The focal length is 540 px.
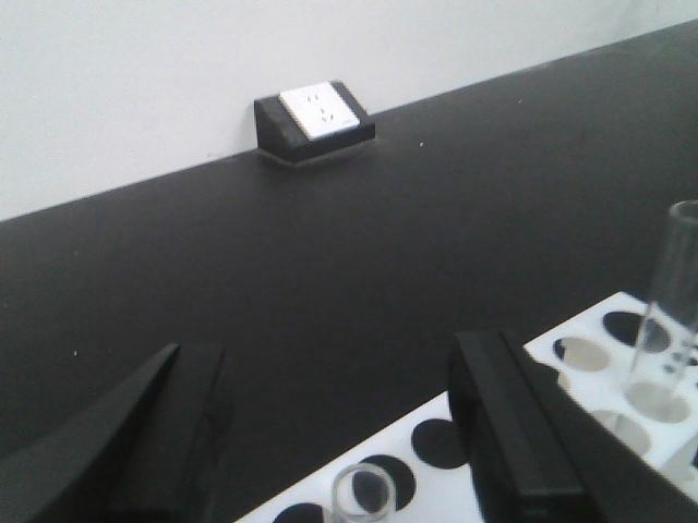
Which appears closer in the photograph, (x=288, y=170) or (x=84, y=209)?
(x=84, y=209)

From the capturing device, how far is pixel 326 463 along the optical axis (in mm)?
310

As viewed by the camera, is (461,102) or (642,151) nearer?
(642,151)

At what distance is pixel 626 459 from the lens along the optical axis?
74 millimetres

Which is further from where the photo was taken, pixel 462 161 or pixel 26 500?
pixel 462 161

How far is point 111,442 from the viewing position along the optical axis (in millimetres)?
80

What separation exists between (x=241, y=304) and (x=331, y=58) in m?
0.467

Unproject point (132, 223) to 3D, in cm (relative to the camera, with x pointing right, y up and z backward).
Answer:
(-21.5, 1.4, -56.8)

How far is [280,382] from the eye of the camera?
363 millimetres

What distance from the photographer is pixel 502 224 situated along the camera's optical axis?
0.538 meters

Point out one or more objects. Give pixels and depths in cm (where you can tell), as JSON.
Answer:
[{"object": "white rack", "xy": [616, 364], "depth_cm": 23.6}, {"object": "clear test tube", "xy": [362, 496]}]

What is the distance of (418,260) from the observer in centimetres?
48.8

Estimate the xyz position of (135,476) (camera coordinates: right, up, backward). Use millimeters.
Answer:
(-29, -35, -78)

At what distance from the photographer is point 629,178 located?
621 millimetres

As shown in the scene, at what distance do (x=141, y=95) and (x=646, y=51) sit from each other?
1.071m

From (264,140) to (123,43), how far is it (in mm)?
208

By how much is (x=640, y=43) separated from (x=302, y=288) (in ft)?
3.837

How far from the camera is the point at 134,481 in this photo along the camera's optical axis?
7.7cm
